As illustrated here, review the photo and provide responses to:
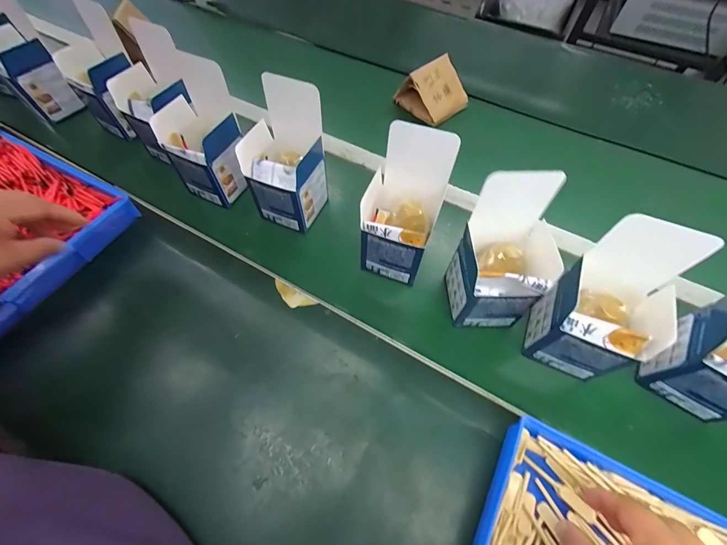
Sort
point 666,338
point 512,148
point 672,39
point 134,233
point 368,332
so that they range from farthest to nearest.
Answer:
point 672,39 → point 512,148 → point 134,233 → point 368,332 → point 666,338

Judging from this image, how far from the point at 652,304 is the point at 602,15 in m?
2.006

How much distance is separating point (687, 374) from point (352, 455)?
36.6 cm

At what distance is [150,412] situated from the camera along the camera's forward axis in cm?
38.2

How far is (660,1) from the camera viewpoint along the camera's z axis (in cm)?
137.0

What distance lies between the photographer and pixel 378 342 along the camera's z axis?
412mm

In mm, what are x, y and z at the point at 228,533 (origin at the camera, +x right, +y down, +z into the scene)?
(-129, 249, 308)

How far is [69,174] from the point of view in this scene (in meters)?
0.470

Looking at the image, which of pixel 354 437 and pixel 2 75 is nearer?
pixel 354 437

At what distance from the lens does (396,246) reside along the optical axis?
39.4 centimetres

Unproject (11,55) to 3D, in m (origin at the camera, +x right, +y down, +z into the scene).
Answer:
(-0.541, -0.334, 0.495)

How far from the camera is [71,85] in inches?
19.86

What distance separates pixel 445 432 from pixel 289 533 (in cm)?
18.7

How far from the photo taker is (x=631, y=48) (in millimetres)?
1524

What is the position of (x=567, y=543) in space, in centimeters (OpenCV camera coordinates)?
(15.9, 21.2, 25.2)

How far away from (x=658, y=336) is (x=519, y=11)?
255.4cm

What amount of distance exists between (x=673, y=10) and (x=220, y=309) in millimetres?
2127

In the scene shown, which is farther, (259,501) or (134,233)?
(134,233)

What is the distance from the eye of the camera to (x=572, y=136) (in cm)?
60.7

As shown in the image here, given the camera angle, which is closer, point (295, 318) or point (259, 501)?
point (259, 501)

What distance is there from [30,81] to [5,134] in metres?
0.098

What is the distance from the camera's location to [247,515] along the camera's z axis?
0.318 metres

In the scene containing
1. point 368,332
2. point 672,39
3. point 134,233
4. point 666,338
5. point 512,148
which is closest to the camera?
point 666,338
